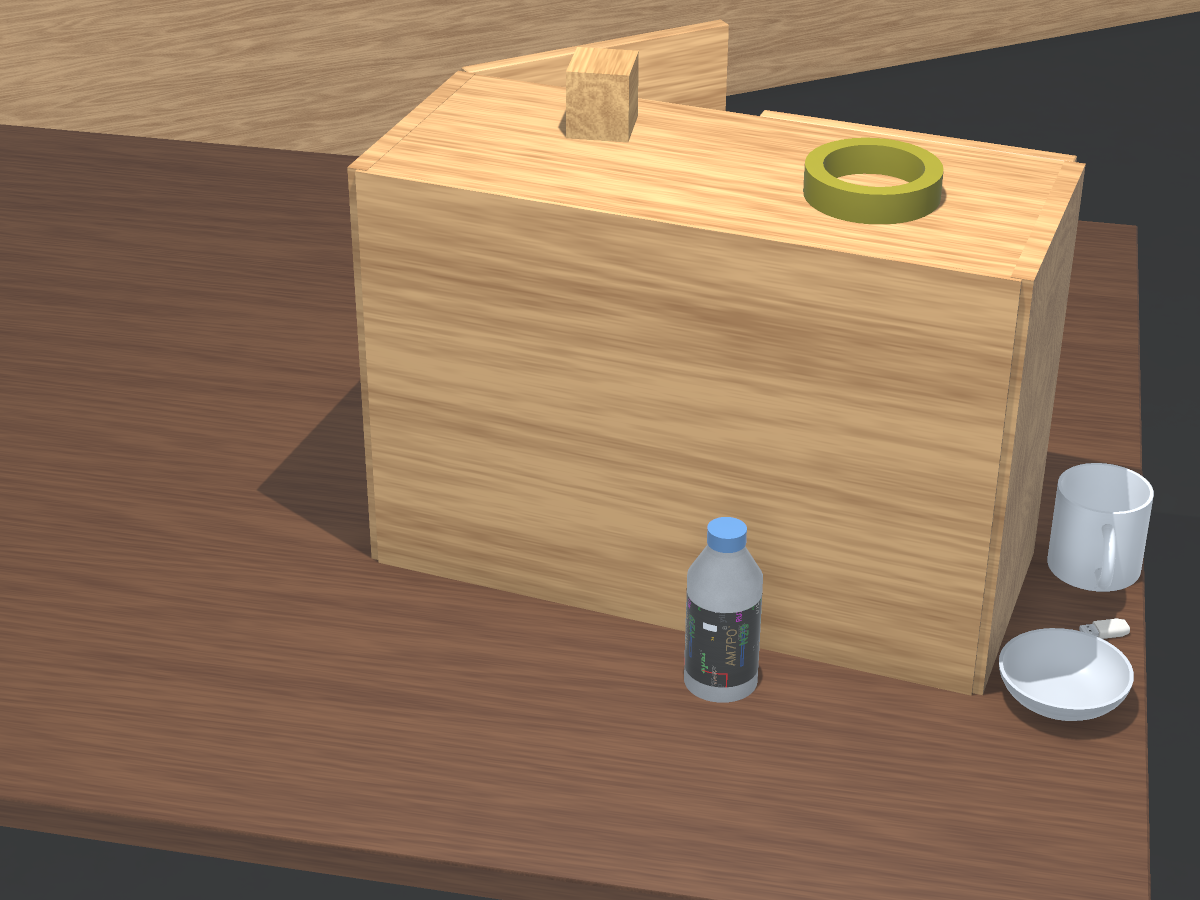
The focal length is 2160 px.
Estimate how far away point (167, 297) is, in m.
2.264
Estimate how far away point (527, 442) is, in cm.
173.0
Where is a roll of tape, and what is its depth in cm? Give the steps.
Position in the image: (870, 198)
Edge pixels: (804, 175), (941, 186)
Span in pixels = sqrt((941 - 804)^2 + (186 - 175)^2) = 137 px
Real span ≈ 10.0 cm
Distance = focal length * real span / span in pixels = 2160 * 10.0 / 137 = 157.7 cm
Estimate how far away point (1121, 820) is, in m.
1.576
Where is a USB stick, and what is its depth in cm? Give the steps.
Position in the image: (1107, 628)
Edge pixels: (1081, 631), (1128, 626)
Span in pixels = sqrt((1128 - 1081)^2 + (631 - 626)^2) = 47 px
Real span ≈ 3.8 cm
Distance = focal length * real span / span in pixels = 2160 * 3.8 / 47 = 174.6 cm
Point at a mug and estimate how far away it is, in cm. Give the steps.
Position in the image: (1100, 526)
Edge pixels: (1089, 589), (1109, 464)
Span in pixels = sqrt((1109 - 1089)^2 + (589 - 464)^2) = 127 px
Real span ≈ 11.1 cm
Distance = focal length * real span / span in pixels = 2160 * 11.1 / 127 = 188.8 cm
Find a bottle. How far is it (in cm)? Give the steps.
Position in the image: (723, 616)
Edge pixels: (686, 608), (760, 611)
Span in pixels = sqrt((760 - 686)^2 + (611 - 608)^2) = 74 px
Real span ≈ 5.7 cm
Distance = focal length * real span / span in pixels = 2160 * 5.7 / 74 = 166.4 cm
